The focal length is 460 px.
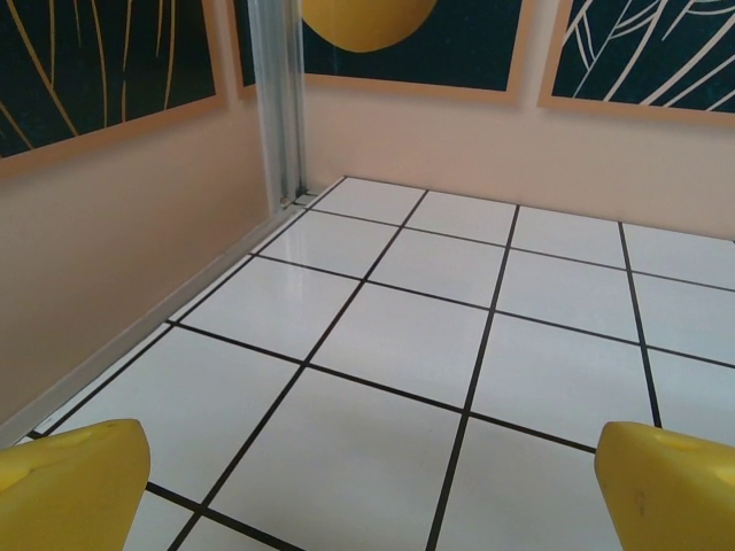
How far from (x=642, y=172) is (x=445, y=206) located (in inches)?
7.41

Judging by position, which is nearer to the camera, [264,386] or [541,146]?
[264,386]

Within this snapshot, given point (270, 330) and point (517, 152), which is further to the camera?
point (517, 152)

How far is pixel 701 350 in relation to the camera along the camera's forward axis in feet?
0.971

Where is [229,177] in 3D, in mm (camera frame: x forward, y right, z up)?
(461, -139, 102)

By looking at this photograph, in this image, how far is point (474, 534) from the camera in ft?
0.639

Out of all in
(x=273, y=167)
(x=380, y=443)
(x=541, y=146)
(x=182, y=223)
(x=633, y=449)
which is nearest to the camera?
(x=633, y=449)

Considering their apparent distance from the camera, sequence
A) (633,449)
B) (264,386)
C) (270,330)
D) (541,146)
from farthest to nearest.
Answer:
1. (541,146)
2. (270,330)
3. (264,386)
4. (633,449)

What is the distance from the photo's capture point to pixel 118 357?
283mm

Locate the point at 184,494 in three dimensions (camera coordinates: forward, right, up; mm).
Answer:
(208, -83, -100)

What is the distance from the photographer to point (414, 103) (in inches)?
18.63

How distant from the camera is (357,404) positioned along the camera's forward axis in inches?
10.00

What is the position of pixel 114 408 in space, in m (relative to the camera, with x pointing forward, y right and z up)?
(0.248, -0.138, -0.072)

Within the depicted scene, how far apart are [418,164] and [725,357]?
32.8 centimetres

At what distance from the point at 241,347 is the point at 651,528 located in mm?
251

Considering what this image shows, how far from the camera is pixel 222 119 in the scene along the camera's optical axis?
0.439 m

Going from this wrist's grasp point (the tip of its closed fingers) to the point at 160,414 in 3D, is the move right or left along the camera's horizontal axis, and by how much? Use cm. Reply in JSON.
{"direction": "left", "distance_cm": 11.3}

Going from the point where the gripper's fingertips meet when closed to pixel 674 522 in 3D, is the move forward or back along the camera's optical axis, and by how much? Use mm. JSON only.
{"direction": "back", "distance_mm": 22}

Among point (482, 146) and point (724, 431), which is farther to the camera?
point (482, 146)

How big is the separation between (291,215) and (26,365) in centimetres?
25.1

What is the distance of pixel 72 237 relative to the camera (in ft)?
1.002

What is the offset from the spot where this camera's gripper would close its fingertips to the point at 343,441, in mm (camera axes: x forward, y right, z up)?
(140, -12, -50)

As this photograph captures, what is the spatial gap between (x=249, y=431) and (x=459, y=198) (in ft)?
1.150

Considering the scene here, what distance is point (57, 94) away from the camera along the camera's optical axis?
286 millimetres

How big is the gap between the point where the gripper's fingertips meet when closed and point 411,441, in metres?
0.151

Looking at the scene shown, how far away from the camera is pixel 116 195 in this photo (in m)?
0.335

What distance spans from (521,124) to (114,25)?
35.6 cm
